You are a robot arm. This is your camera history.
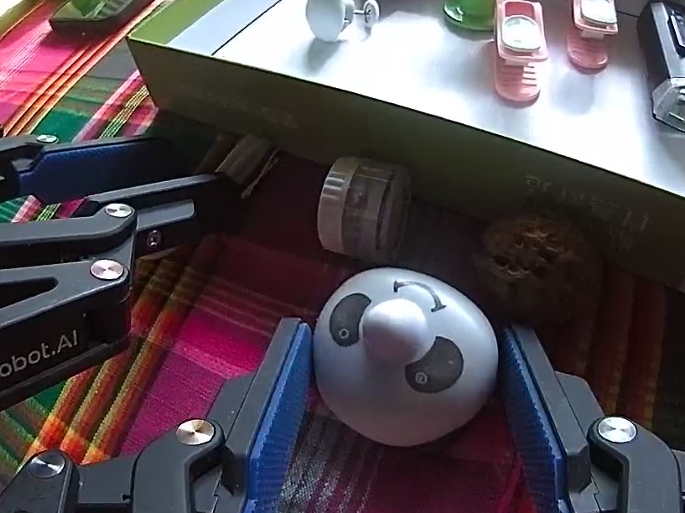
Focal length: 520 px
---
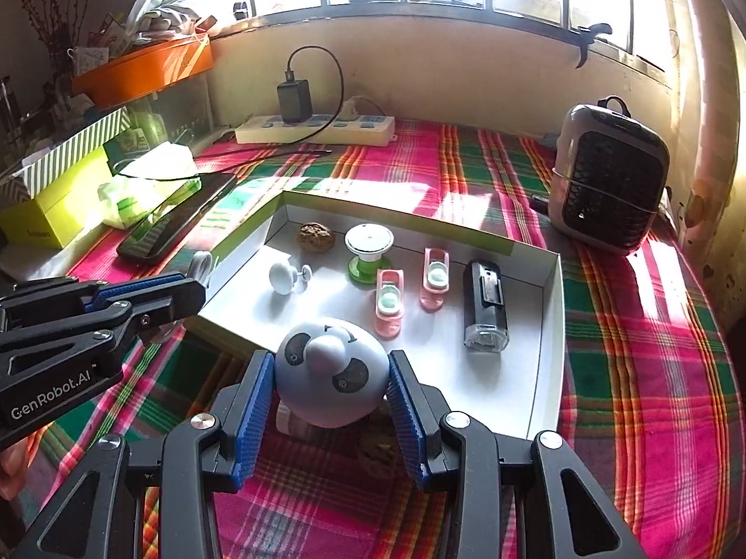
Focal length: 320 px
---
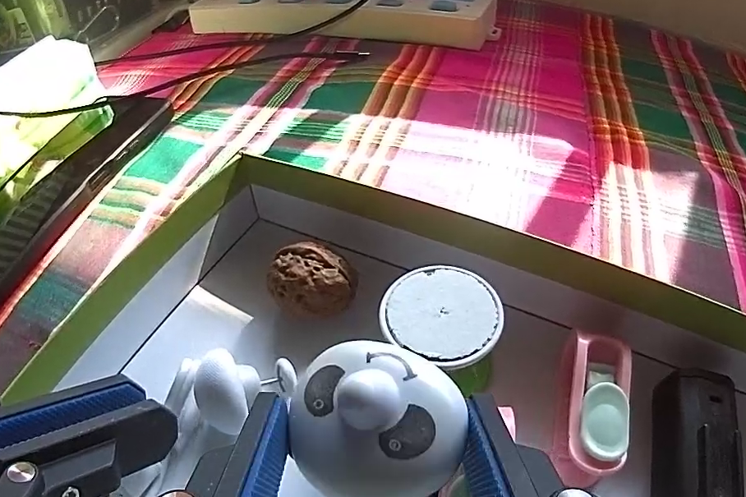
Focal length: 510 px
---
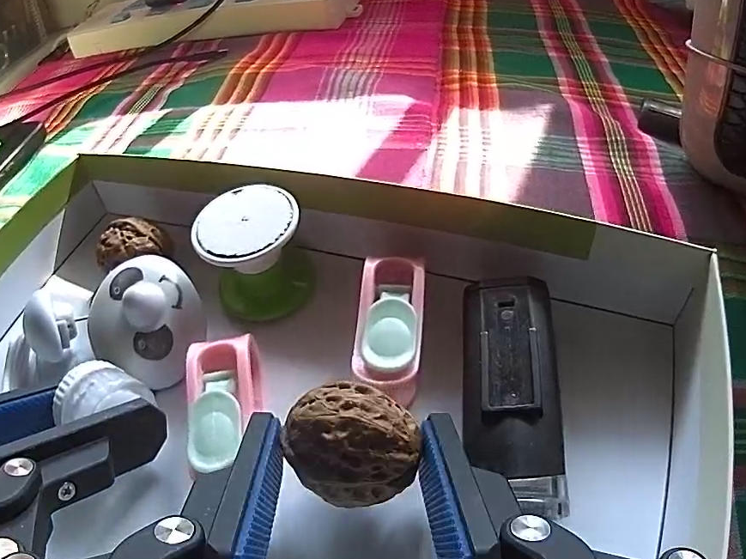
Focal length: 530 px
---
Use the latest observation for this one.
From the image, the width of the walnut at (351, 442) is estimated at 31 millimeters.
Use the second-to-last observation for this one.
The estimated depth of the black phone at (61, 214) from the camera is 219 millimeters.
